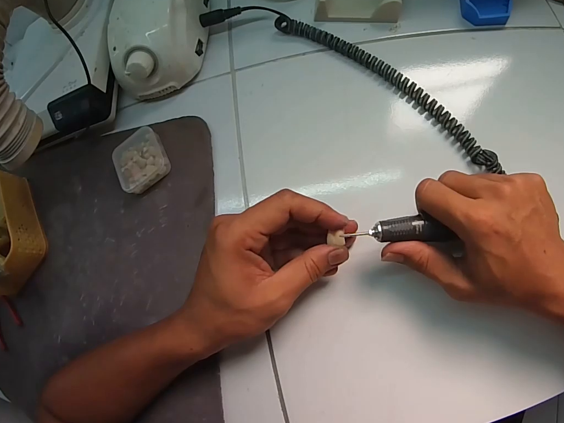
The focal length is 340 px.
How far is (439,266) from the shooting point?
0.222 m

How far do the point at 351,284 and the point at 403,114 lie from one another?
16.0 cm

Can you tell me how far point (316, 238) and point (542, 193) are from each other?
0.602ft

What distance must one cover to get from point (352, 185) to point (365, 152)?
32 mm

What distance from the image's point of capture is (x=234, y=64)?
0.331 m

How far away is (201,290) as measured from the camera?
0.779 feet

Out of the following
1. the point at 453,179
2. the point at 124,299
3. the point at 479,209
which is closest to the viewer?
the point at 479,209

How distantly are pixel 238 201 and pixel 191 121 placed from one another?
9.9cm

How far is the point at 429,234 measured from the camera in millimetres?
229

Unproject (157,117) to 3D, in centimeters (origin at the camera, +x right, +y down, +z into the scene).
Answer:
(-13.8, -10.0, 34.2)

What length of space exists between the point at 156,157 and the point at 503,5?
0.421 m

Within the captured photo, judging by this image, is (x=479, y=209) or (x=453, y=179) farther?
(x=453, y=179)

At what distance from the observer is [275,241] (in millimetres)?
268

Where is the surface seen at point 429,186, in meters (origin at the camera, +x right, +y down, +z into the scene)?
(0.105, -0.017, 0.223)

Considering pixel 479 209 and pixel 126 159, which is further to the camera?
pixel 126 159

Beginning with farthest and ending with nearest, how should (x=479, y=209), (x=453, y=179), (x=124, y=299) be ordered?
(x=124, y=299)
(x=453, y=179)
(x=479, y=209)

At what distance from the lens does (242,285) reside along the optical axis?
22.8 cm

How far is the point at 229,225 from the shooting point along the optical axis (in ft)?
0.738

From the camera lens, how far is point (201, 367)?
0.298 meters

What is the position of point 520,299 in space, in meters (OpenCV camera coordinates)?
(0.165, 0.066, 0.188)

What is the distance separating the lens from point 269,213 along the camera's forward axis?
228 millimetres

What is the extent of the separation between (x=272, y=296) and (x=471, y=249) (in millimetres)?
138
